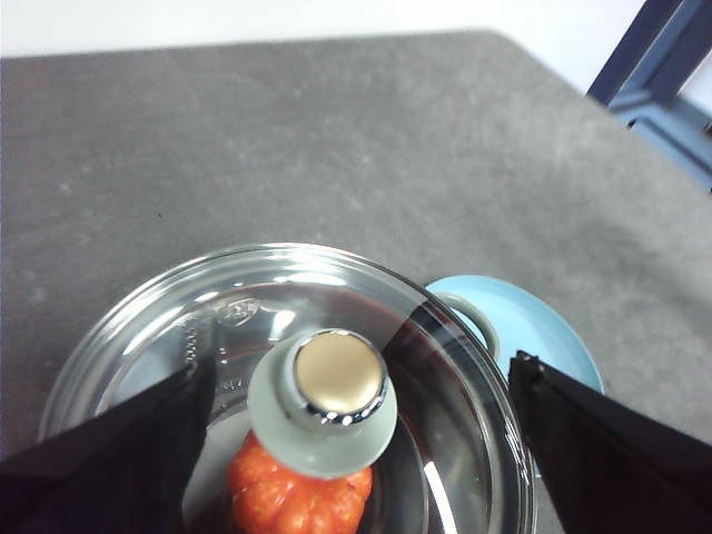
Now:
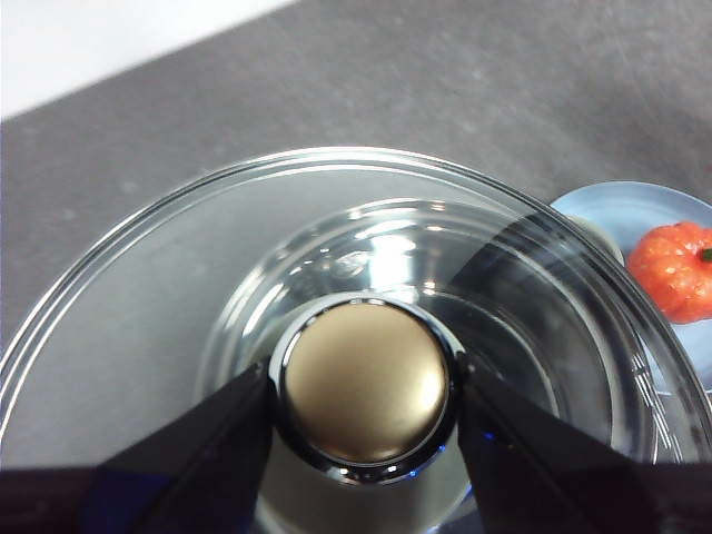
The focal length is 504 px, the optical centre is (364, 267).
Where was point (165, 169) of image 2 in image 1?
[13, 177]
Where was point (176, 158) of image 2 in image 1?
[29, 167]
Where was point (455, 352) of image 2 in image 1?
moved
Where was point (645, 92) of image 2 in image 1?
[501, 206]
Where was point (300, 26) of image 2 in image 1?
[199, 70]
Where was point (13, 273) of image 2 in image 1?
out of view
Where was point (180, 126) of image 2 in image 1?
[42, 134]
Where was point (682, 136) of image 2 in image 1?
[528, 248]
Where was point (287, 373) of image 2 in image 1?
moved
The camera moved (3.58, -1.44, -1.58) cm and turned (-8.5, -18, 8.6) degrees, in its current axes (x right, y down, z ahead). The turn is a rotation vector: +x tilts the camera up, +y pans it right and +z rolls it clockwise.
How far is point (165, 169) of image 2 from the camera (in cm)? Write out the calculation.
In image 1: (13, 177)
Lens distortion: small
With the camera's turn undone = (13, 177) rotated by (8.5, 18, -8.6) degrees = (192, 153)
Shift in x = 192 − 165 = 27 px
Pixels from centre = 192 − 364 = -172 px
Depth = (focal length × move right − pixels from centre × move ahead) ÷ shift = (504 × 3.58 − (-172) × (-1.58)) ÷ 27 = (1804.32 − 271.76) ÷ 27 = 1532.56 ÷ 27 = 56.8 cm
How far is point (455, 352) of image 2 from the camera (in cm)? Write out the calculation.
In image 1: it moved, so can't triangulate
Depth ≈ 11.8 cm
